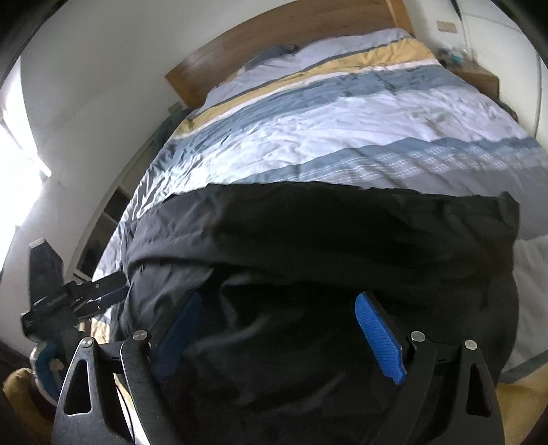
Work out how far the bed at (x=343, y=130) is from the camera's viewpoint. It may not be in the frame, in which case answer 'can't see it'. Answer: Maybe 47.7 centimeters.
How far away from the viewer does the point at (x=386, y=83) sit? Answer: 55.6 centimeters.
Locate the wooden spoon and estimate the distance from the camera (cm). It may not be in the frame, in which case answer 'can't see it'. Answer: can't see it
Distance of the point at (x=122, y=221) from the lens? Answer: It's roughly 83.0 centimeters from the lens.
